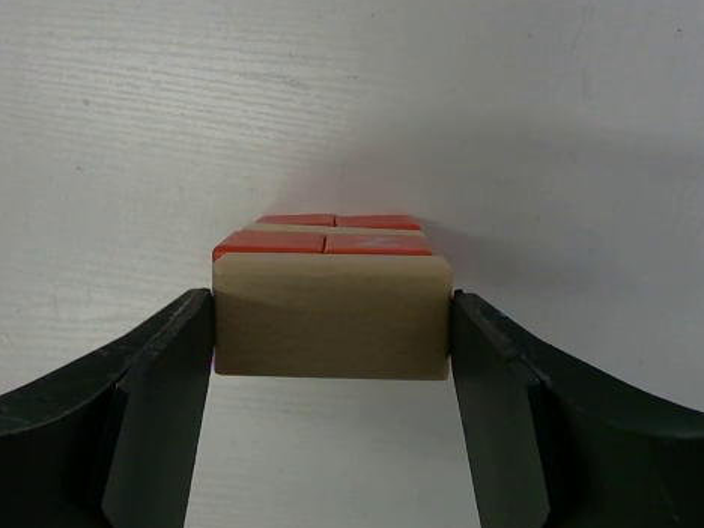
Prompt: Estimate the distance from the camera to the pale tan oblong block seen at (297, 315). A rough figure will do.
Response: 143mm

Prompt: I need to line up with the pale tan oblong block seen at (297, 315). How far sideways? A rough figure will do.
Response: 8mm left

